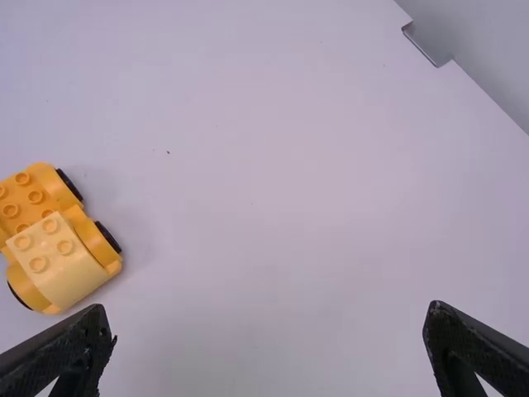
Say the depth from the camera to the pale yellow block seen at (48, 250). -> Approx. 18.7 centimetres
